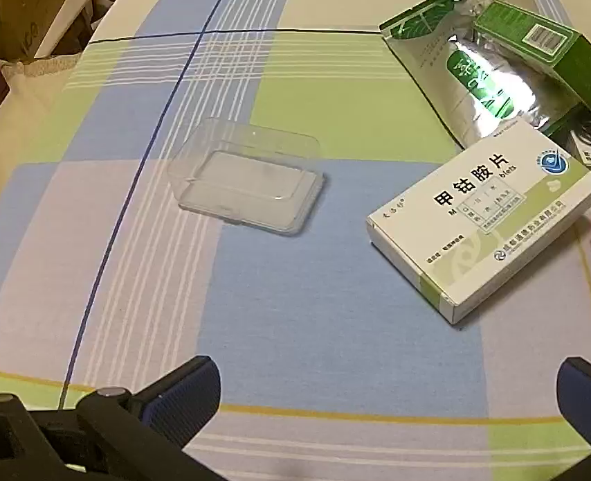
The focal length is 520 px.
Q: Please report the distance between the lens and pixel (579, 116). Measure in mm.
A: Approximately 312 mm.
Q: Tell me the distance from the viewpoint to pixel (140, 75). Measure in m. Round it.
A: Approximately 0.42 m.
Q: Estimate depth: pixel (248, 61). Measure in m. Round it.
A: Approximately 0.41 m.
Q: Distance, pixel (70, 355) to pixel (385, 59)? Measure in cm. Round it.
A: Approximately 32 cm.
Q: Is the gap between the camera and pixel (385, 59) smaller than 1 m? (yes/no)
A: Yes.
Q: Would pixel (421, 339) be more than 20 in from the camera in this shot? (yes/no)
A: No.
